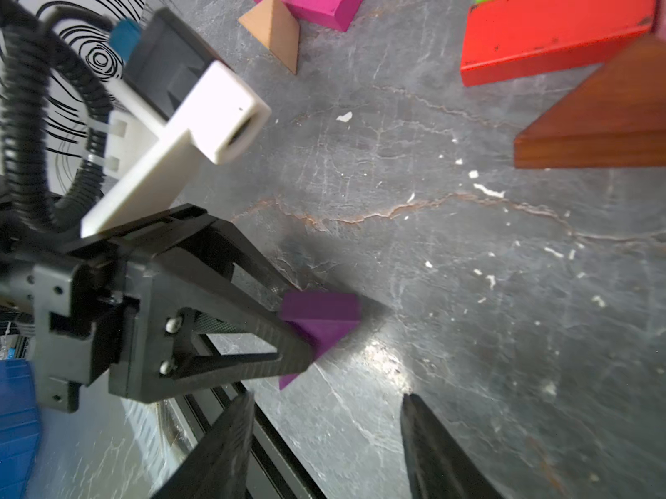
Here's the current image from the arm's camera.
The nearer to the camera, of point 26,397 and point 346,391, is point 346,391.
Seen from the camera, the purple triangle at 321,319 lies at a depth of 0.135m.
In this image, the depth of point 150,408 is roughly 0.258m.
